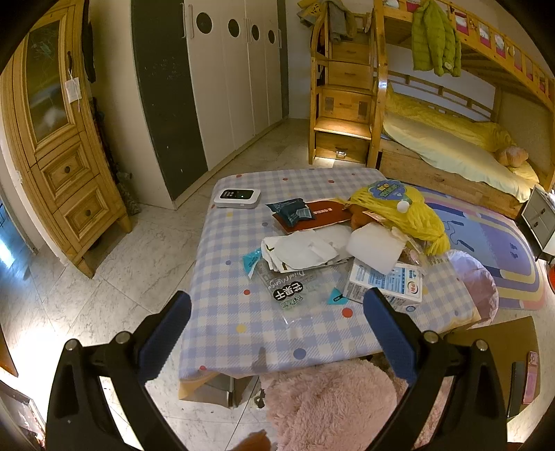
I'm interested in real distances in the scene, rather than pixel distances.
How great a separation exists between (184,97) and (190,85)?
3.55 inches

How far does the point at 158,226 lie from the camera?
1071 mm

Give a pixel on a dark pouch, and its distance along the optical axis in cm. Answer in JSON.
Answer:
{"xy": [291, 211], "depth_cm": 34.5}

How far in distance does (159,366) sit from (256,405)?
1.977 feet

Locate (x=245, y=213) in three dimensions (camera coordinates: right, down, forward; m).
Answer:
(-0.063, -0.044, 0.424)

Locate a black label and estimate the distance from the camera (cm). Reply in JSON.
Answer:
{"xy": [289, 292], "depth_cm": 27.5}

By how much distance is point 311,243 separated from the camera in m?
0.316

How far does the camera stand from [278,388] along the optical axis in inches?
8.47

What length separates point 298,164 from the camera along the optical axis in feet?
4.950

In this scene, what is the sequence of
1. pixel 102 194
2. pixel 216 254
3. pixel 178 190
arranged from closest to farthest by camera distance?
pixel 216 254 < pixel 102 194 < pixel 178 190

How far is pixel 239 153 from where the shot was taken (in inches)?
66.54

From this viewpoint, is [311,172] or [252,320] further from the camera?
[311,172]

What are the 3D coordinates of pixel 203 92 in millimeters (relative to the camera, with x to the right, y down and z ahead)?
(-452, -879, 1048)

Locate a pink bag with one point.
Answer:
[475, 281]

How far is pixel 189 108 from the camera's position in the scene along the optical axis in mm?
1004

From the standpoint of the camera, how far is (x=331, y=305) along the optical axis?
0.881ft

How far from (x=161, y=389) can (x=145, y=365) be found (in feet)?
2.353

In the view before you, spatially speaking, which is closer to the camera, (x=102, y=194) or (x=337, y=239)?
(x=337, y=239)

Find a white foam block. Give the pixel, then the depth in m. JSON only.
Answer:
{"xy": [376, 248], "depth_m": 0.255}

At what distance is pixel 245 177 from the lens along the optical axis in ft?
1.757

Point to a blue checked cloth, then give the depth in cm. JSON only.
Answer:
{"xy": [236, 312], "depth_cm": 26.8}

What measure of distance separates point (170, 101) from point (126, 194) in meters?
0.637

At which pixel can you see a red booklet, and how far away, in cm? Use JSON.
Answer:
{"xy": [319, 216], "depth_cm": 37.7}
